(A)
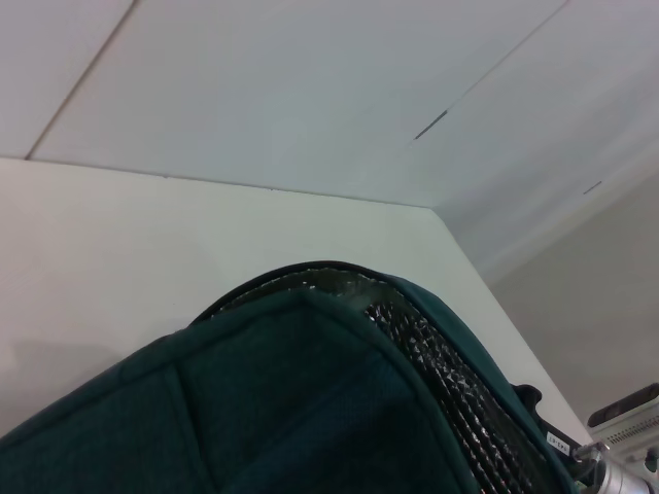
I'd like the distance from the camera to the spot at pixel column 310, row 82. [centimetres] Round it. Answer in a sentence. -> In this image, the depth of the spot at pixel column 310, row 82 is roughly 48 centimeters.
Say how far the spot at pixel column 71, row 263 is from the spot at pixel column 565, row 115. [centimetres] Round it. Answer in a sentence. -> The Euclidean distance from the spot at pixel column 71, row 263 to the spot at pixel column 565, row 115 measures 67 centimeters.
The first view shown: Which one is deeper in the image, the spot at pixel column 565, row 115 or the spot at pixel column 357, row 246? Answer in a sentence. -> Of the pair the spot at pixel column 357, row 246 and the spot at pixel column 565, row 115, the one farther out is the spot at pixel column 565, row 115.
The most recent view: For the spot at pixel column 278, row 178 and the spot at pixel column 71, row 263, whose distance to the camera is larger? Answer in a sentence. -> Seen from the camera, of the spot at pixel column 278, row 178 and the spot at pixel column 71, row 263 the further one is the spot at pixel column 278, row 178.
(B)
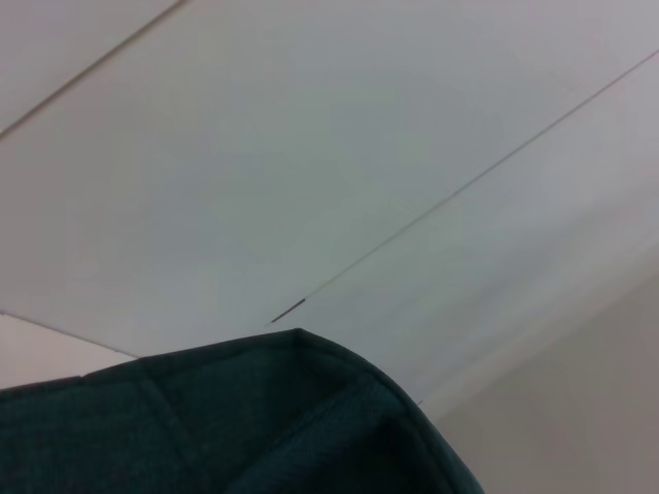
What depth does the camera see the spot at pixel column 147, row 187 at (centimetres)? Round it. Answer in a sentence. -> The camera is separated from the spot at pixel column 147, row 187 by 41 centimeters.
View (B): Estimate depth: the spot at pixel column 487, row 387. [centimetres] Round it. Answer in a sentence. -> The spot at pixel column 487, row 387 lies at roughly 163 centimeters from the camera.
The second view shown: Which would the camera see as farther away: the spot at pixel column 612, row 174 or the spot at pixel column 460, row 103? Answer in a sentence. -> Of the pair the spot at pixel column 612, row 174 and the spot at pixel column 460, row 103, the one farther out is the spot at pixel column 612, row 174.
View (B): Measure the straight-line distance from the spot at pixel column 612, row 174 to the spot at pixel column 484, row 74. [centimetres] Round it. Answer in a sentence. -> The segment joining the spot at pixel column 612, row 174 and the spot at pixel column 484, row 74 has a length of 42 centimeters.
